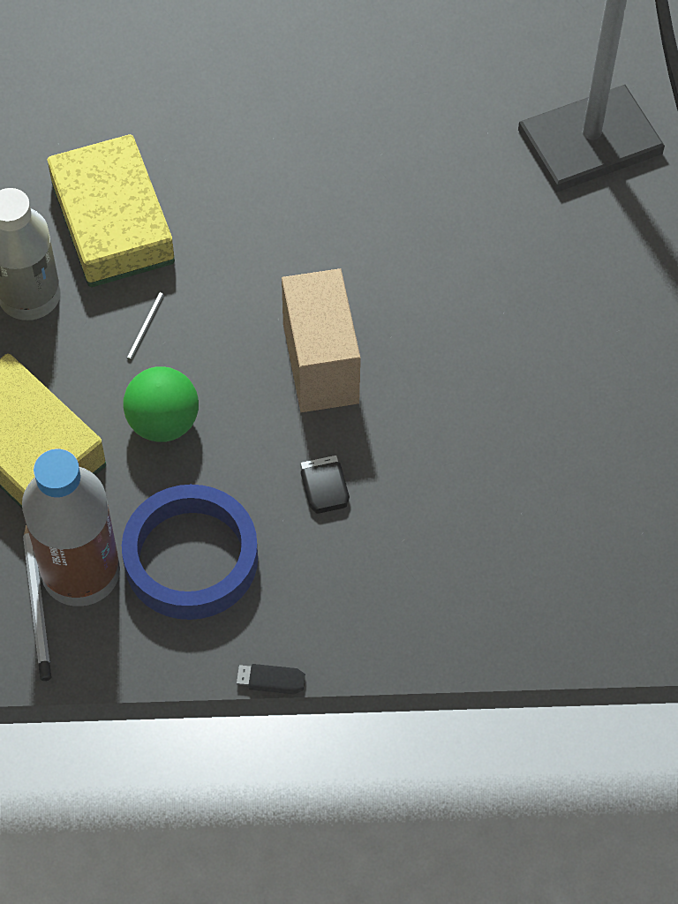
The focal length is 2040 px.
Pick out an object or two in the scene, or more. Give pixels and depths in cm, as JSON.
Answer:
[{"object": "sponge", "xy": [111, 210], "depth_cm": 161.5}]

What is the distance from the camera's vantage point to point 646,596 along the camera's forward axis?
1.493 metres

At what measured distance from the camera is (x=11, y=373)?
1.535 meters

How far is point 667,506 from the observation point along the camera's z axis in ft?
5.017

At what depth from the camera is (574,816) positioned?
2.255 metres

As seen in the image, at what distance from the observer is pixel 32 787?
226.7 centimetres

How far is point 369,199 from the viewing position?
5.462 feet

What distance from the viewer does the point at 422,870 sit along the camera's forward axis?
7.297 feet

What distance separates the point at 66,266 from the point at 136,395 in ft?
0.563

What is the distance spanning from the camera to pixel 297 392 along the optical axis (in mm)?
1561

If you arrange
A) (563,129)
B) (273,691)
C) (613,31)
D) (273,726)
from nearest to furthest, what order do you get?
1. (273,691)
2. (613,31)
3. (563,129)
4. (273,726)

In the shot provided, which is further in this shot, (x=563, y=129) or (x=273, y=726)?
(x=273, y=726)

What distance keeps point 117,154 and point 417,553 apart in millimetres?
414

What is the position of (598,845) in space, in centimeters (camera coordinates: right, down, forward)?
(28.4, 43.1, 223.9)

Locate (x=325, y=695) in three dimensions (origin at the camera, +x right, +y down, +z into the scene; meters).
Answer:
(-0.010, 0.173, 1.454)

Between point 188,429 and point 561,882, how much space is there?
2.985 ft

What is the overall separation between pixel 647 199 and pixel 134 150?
41.8 cm

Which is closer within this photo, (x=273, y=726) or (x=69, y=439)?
(x=69, y=439)
